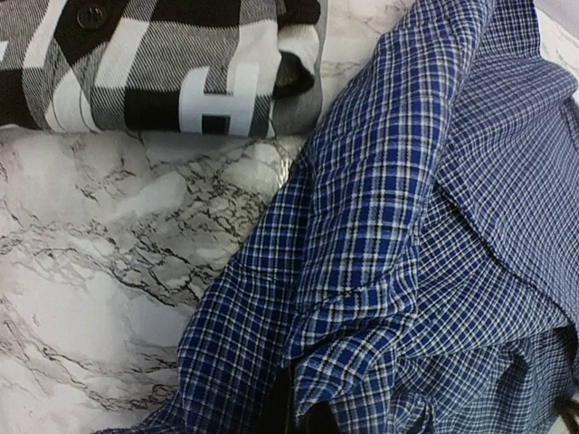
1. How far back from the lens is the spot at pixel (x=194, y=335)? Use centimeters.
10.7cm from the camera.
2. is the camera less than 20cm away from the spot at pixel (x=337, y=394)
yes
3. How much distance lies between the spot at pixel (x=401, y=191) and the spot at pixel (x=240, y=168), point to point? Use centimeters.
Estimated: 8.6cm.
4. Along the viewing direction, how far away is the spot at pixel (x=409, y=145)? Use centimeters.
Maybe 9.9cm.
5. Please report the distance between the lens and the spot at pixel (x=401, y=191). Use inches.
3.8in, roughly.
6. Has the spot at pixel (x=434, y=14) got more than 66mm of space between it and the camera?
yes
